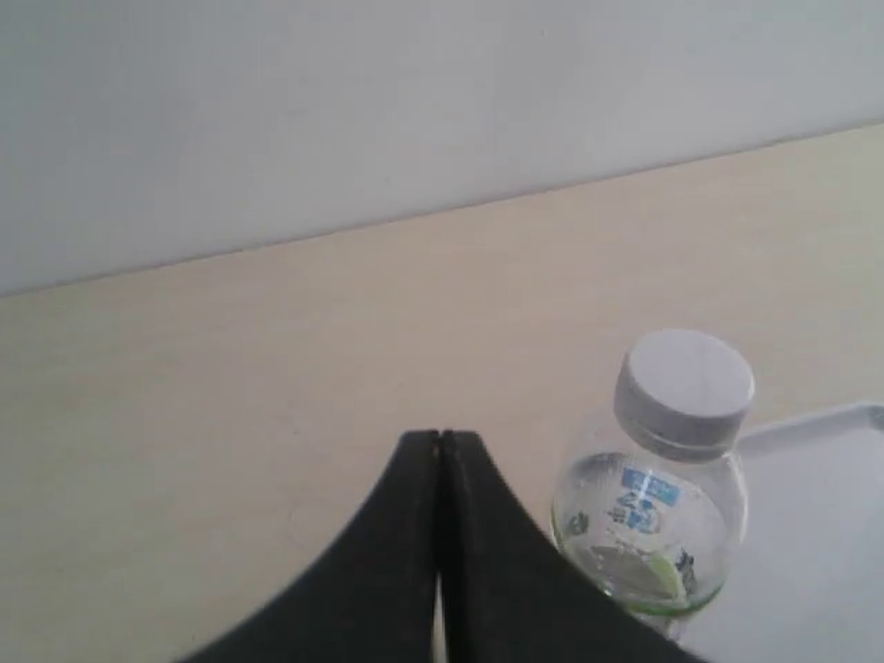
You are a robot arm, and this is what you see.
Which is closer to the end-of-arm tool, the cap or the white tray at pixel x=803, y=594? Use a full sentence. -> Of the white tray and the cap, the fingertips are closer to the cap.
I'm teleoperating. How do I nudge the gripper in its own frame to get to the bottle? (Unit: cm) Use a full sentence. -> To bring the fingertips to the bottle, the gripper must move 7.5 cm to the right, 8.4 cm down and 10.8 cm forward.
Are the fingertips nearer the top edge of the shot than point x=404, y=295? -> No.
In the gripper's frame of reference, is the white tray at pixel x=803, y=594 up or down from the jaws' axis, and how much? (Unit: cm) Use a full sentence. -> For the arm to point straight at the white tray at pixel x=803, y=594, its up/down shift in the end effector's frame is 22.3 cm down.
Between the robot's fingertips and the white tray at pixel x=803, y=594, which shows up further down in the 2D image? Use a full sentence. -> In the 2D image, the white tray at pixel x=803, y=594 appears further down.
